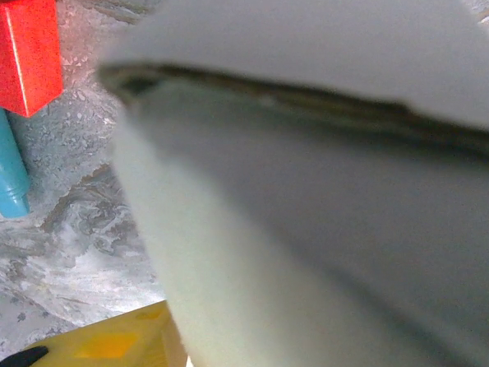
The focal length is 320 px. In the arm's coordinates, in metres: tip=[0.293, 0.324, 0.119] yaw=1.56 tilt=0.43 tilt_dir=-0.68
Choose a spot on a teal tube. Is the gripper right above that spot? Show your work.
Teal tube: at (13, 174)
Where the gripper would land: (319, 122)
Error right in the picture ~ -0.206 m
Error up in the picture ~ -0.054 m
Picture right, in the arm's axes = (cos(yaw), sin(yaw)) = (cos(1.56), sin(1.56)) = (0.011, 1.000)
Picture up, in the arm's axes = (-sin(yaw), cos(yaw)) = (-1.000, 0.011)
Move = error right * picture right + error up * picture up = -0.206 * (0.011, 1.000) + (-0.054) * (-1.000, 0.011) = (0.052, -0.207) m
New position = tip + move = (0.293, 0.324) + (0.052, -0.207) = (0.345, 0.117) m
Length of the move = sqrt(0.052**2 + (-0.207)**2) = 0.213 m
Lined up (within 0.02 m)? 0.213 >= 0.02, so no
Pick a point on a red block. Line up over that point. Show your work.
Red block: at (29, 52)
Where the gripper would land: (319, 122)
Error right in the picture ~ -0.133 m
Error up in the picture ~ 0.036 m
Picture right, in the arm's axes = (cos(yaw), sin(yaw)) = (cos(1.56), sin(1.56)) = (0.011, 1.000)
Picture up, in the arm's axes = (-sin(yaw), cos(yaw)) = (-1.000, 0.011)
Move = error right * picture right + error up * picture up = -0.133 * (0.011, 1.000) + 0.036 * (-1.000, 0.011) = (-0.037, -0.133) m
New position = tip + move = (0.293, 0.324) + (-0.037, -0.133) = (0.256, 0.191) m
Length of the move = sqrt((-0.037)**2 + (-0.133)**2) = 0.138 m
Lined up before the move (within 0.02 m)? 0.138 >= 0.02, so no
